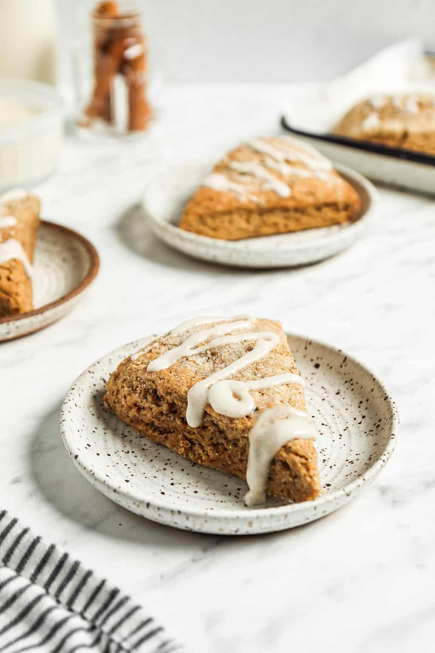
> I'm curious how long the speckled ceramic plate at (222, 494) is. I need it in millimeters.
158 millimetres
